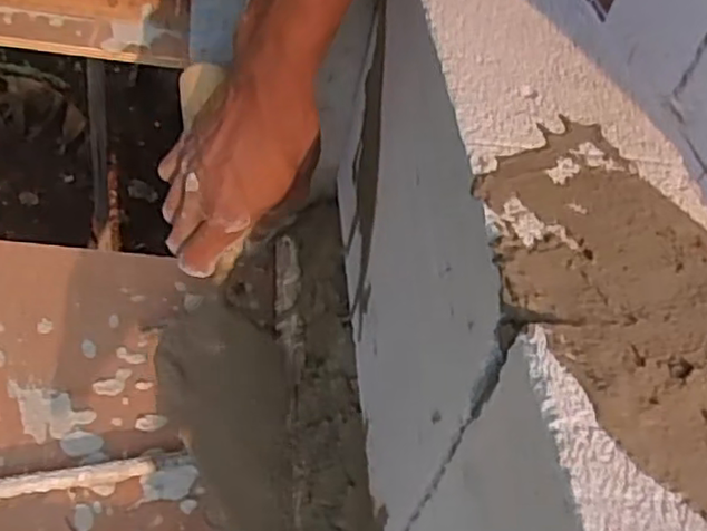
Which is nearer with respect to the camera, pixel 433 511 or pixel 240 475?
pixel 433 511

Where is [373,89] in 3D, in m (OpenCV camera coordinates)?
(0.012, -0.109, 0.457)

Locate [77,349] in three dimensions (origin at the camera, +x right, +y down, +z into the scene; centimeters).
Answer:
(-20.3, 6.2, 54.1)

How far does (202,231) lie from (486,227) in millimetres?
235

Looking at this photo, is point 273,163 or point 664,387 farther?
point 273,163

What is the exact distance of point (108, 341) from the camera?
21.84 inches

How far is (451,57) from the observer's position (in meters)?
0.333

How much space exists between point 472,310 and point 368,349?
0.520 ft

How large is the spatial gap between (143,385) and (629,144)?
370 millimetres

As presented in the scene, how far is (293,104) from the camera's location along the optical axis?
41.9 centimetres

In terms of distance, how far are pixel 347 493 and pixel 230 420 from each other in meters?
0.089

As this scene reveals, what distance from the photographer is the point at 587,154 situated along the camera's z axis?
0.303 meters

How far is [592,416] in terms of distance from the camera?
21.3 cm

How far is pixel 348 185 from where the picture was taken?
0.515 meters

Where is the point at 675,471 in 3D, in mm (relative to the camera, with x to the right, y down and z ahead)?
(85, 54, 205)

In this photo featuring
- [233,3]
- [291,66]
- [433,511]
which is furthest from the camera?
[233,3]

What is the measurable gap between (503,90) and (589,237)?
8.7 cm

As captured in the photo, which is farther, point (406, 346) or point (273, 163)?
point (273, 163)

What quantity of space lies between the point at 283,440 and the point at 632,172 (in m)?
0.275

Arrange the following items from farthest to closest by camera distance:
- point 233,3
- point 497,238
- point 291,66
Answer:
point 233,3 → point 291,66 → point 497,238

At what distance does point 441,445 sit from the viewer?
299mm

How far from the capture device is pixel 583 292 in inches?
9.82

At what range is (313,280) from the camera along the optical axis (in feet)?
1.680
